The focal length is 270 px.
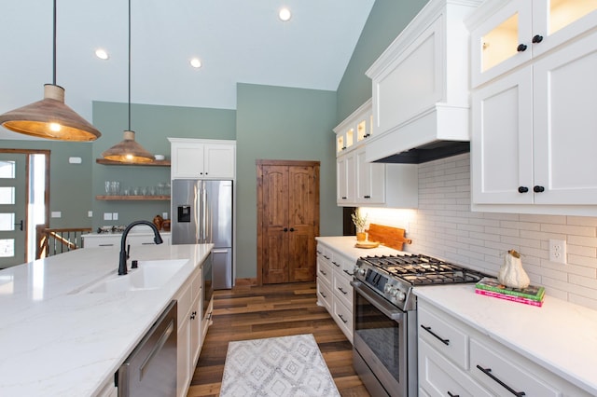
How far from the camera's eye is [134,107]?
471 cm

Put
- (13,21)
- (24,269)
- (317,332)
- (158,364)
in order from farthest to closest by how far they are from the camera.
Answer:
(13,21) > (317,332) > (24,269) > (158,364)

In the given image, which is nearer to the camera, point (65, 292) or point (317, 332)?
point (65, 292)

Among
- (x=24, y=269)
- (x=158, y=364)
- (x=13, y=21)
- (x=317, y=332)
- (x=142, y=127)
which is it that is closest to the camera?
(x=158, y=364)

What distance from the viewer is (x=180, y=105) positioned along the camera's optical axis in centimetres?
483

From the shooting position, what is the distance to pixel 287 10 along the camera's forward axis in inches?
134

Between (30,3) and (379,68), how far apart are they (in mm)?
4161

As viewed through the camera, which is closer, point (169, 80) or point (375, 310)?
point (375, 310)

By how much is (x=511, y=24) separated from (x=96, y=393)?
7.47 feet

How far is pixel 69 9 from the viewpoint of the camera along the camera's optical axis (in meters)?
3.25

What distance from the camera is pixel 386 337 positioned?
1707 mm

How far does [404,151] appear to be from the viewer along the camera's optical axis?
194cm

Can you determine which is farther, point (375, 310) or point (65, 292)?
point (375, 310)

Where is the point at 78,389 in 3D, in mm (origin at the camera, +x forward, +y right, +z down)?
(682, -564, 490)

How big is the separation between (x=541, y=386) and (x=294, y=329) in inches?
90.7

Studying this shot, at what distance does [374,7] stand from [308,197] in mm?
2828

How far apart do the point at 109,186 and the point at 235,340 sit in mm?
3525

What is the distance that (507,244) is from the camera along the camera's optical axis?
1658mm

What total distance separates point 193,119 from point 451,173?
173 inches

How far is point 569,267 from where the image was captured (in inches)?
52.7

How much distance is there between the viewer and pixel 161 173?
4.81m

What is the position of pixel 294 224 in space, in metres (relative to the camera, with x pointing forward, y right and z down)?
(4.52, -0.07, 0.44)

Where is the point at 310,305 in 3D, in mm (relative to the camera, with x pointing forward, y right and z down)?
(3539, 155, 1424)
